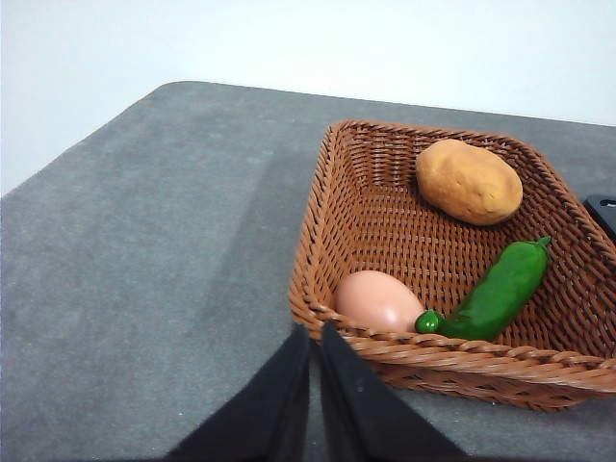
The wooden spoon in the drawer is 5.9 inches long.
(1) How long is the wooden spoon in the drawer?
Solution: 5.9 inches
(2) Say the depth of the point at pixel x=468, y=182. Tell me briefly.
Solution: About 35.1 centimetres from the camera.
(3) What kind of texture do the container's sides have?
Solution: A woven, wicker-like texture
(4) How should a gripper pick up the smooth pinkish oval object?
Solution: Grip it gently around its middle, in case it is fragile or slips.
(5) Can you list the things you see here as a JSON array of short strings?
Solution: ["brown woven basket", "yellowish-tan lumpy object", "pinkish oval object", "long green vegetable", "small round green object", "grey surface", "dark object at the right edge"]
